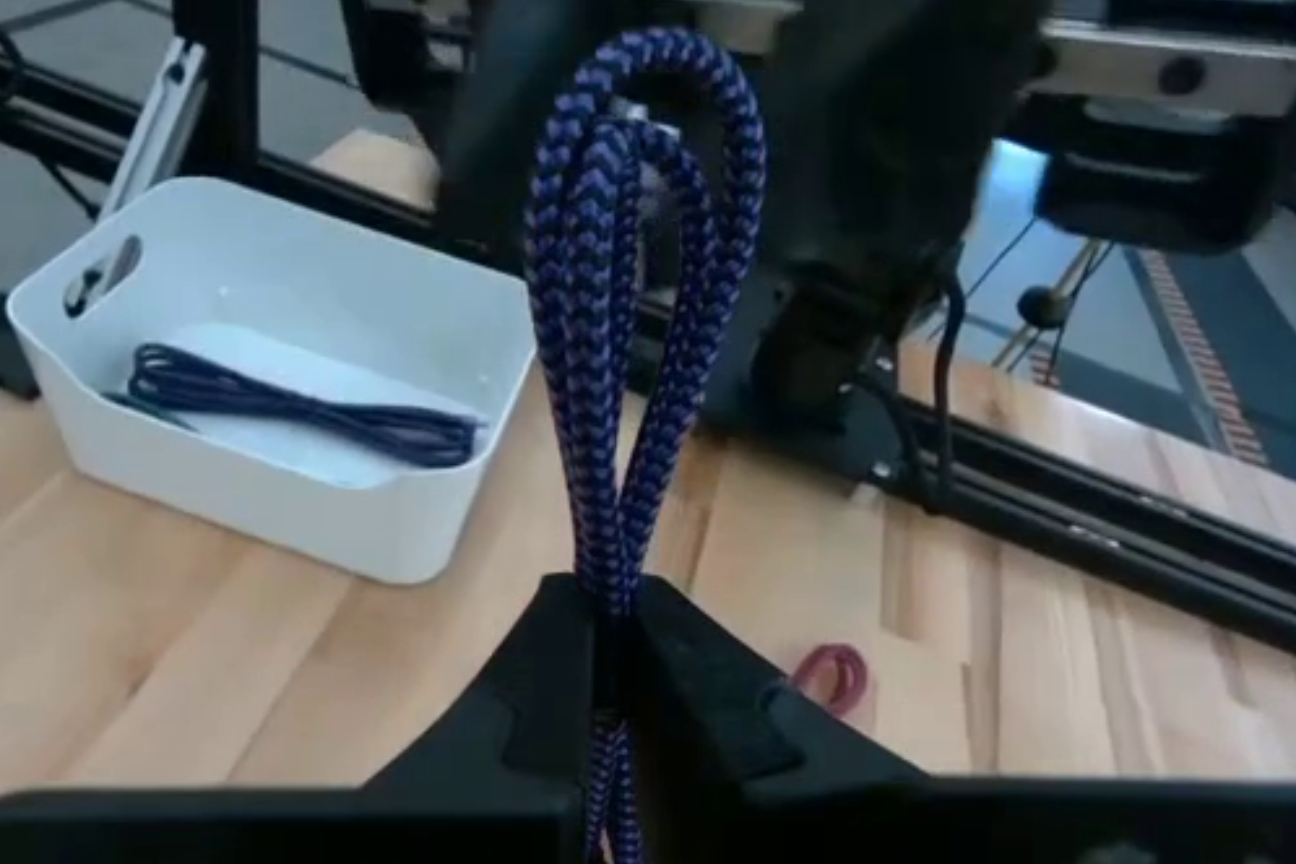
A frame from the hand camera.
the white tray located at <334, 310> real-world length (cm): 22
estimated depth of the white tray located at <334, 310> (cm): 43
